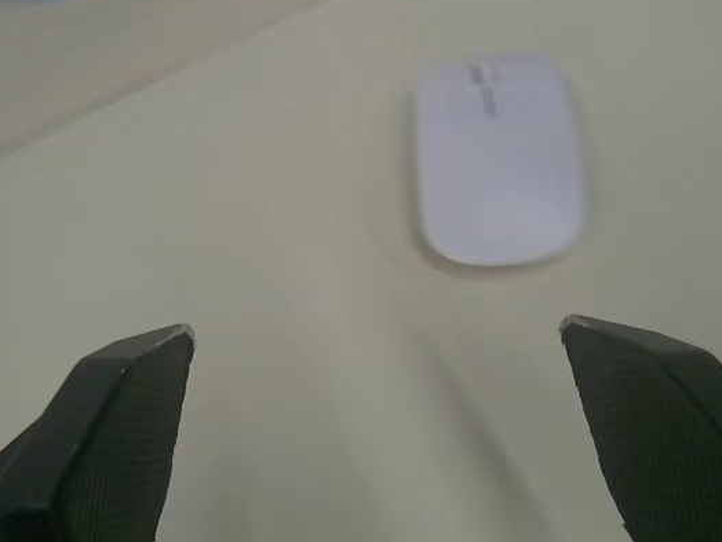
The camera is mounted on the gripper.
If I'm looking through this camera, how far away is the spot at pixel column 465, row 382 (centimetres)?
17cm
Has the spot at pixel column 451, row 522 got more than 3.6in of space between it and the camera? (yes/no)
Yes
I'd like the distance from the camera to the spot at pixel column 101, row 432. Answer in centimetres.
6cm
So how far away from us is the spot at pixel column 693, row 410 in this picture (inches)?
3in
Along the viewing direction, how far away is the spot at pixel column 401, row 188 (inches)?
9in
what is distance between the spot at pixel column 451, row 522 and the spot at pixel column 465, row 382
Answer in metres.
0.04m
